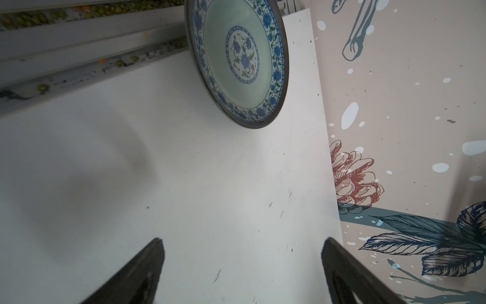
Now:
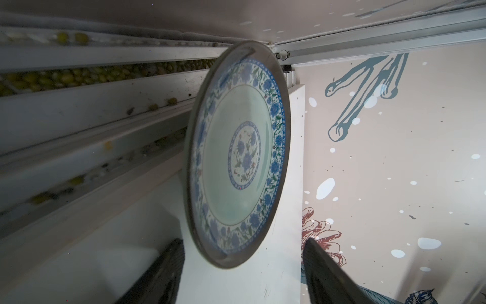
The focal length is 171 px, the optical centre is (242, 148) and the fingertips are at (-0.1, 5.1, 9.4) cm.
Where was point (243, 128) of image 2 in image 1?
[236, 31]
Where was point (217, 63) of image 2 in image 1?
out of view
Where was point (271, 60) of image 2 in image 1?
out of view
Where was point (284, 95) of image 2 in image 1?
[274, 5]
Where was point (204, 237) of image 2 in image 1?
[214, 93]
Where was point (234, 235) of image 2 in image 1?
[242, 113]
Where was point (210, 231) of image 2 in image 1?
[218, 95]
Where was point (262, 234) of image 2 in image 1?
[268, 120]
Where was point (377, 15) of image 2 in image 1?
out of view
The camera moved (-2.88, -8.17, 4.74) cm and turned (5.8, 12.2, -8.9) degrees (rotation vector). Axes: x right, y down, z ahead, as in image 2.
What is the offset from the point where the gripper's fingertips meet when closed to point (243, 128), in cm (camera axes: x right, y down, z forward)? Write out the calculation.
Match in image 1: (236, 31)
Lens distortion: small, but non-square pixels can throw off triangulation
Depth by eye ~ 13.4 cm
Right of the camera = (x - centre x) * depth / focal length = (243 - 242) * 13.4 / 171 = 0.1 cm
Down from the camera = (y - centre y) * depth / focal length = (128 - 148) * 13.4 / 171 = -1.6 cm
From the fingertips = (right, down, depth) - fingertips = (0.1, -1.6, 13.4) - (-0.1, 5.1, 9.4) = (0.2, -6.7, 4.0) cm
Is that point where the fingertips would close? no
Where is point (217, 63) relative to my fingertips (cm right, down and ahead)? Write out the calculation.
Match in image 1: out of view, so can't triangulate
Depth by eye ~ 7.8 cm
Right of the camera ~ -1.1 cm
Down from the camera ~ -3.6 cm
From the fingertips = (right, down, depth) - fingertips = (-1.1, -3.6, 7.8) - (-0.1, 5.1, 9.4) = (-1.0, -8.7, -1.6) cm
Is that point where the fingertips would close? no
